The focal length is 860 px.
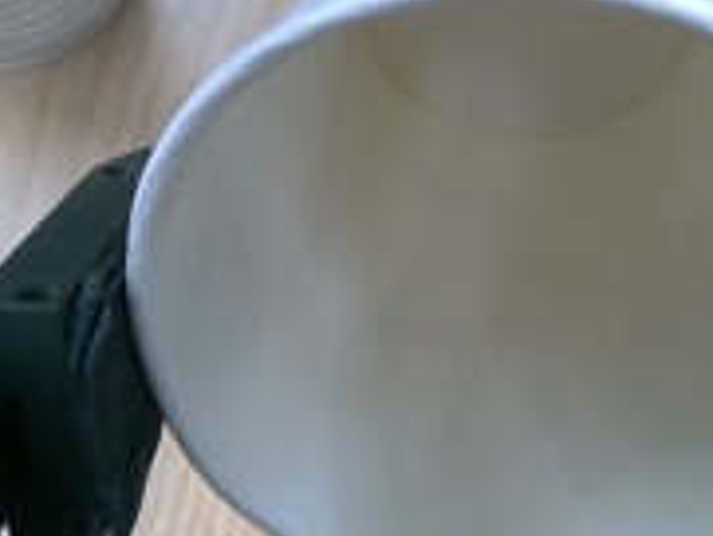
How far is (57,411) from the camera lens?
0.237ft

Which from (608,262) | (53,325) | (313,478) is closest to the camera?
(53,325)

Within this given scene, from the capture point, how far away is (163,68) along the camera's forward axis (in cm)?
22.0

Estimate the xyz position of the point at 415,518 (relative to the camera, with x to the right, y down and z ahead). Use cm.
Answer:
(0.6, 2.6, 9.3)

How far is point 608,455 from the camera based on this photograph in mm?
95

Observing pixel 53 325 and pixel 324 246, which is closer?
pixel 53 325

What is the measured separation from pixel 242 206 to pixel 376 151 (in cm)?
3.3

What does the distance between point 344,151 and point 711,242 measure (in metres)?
0.05

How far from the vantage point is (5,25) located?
0.643ft

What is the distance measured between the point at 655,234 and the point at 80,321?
7.0 centimetres

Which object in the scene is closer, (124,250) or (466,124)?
(124,250)

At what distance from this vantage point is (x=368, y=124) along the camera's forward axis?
0.389 ft

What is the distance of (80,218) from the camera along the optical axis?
8.2 cm

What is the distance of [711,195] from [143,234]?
6.6 centimetres

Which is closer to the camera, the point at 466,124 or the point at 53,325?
the point at 53,325

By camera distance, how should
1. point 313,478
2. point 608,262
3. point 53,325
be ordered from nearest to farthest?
point 53,325, point 313,478, point 608,262

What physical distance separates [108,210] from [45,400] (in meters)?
0.02

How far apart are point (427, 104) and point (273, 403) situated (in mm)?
56

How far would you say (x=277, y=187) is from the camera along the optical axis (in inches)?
3.87

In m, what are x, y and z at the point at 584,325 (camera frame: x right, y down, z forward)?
(0.028, 0.007, 0.105)

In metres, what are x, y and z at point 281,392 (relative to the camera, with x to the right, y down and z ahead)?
(-0.008, 0.013, 0.093)

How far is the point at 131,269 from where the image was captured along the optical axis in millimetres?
77

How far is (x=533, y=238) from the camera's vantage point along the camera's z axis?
0.393ft
